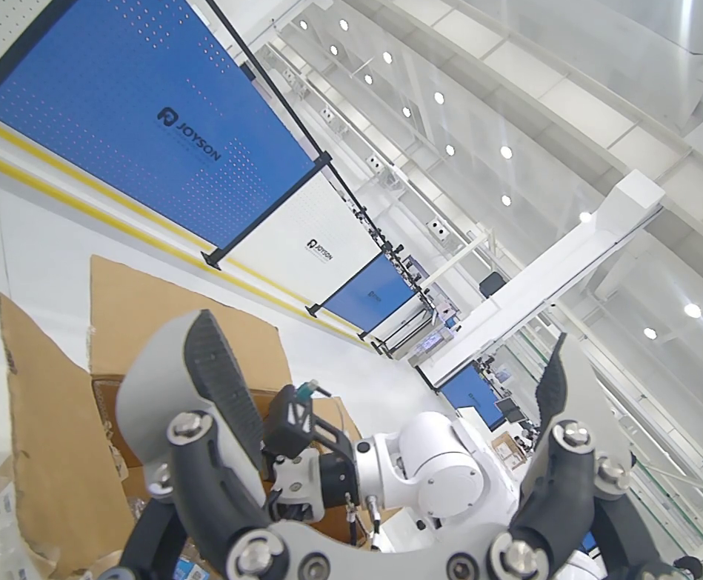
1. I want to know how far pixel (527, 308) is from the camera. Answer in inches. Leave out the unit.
275.8
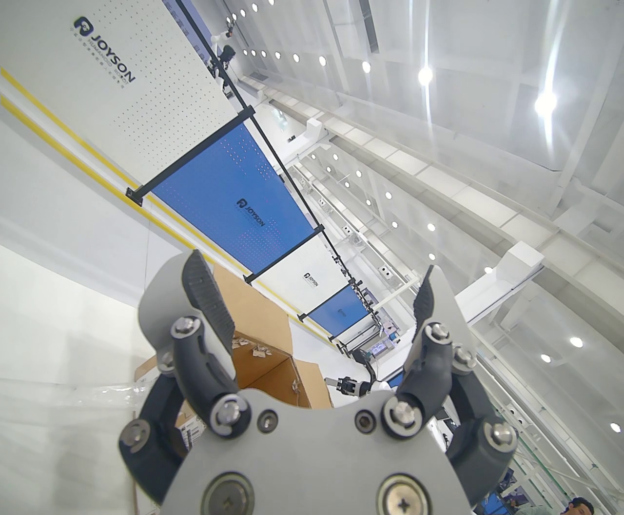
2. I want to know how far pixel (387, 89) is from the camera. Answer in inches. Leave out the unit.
342.3
